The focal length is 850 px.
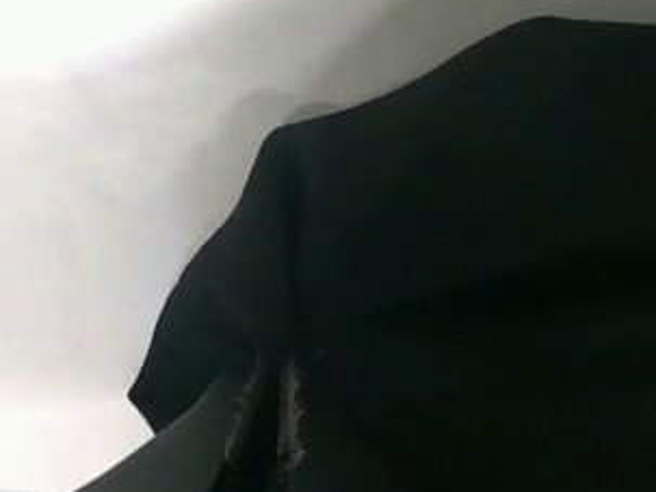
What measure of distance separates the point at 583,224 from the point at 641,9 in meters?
0.033

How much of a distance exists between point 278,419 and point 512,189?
5.4 cm

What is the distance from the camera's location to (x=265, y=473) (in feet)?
0.302

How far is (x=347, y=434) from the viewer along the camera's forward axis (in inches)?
3.89

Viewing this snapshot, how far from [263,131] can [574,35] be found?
4.9 cm

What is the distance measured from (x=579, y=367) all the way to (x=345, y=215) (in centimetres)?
4.9

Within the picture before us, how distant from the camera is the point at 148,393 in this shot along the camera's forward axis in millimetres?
160

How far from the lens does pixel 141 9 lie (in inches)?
4.99

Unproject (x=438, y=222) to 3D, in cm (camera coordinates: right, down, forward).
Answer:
(1.8, -0.4, 13.8)

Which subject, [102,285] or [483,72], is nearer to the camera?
[483,72]

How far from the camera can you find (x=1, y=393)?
0.532ft

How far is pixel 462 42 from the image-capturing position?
0.416ft

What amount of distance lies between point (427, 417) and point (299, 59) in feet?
0.217

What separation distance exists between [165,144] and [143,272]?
0.024 metres

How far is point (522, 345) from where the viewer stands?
0.147m

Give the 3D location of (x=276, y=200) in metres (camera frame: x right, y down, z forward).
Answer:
(-0.008, -0.007, 0.137)

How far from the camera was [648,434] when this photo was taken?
15.0 cm

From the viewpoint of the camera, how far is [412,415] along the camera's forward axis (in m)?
0.151

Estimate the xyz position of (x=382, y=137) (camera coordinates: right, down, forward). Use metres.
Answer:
(0.008, -0.017, 0.133)

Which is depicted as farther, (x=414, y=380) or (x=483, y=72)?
(x=414, y=380)
